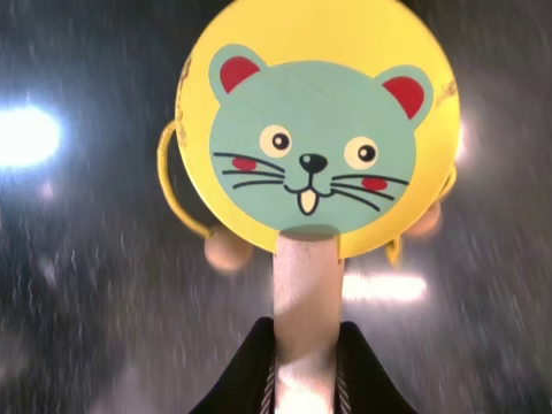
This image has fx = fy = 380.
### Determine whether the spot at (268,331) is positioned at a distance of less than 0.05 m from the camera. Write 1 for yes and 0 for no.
0

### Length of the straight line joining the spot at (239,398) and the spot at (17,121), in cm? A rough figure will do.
8 cm

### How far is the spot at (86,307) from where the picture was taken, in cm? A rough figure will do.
12 cm

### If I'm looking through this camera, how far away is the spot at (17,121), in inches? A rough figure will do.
4 in

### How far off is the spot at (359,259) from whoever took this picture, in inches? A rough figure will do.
4 in

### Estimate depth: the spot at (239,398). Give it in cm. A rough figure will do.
6 cm

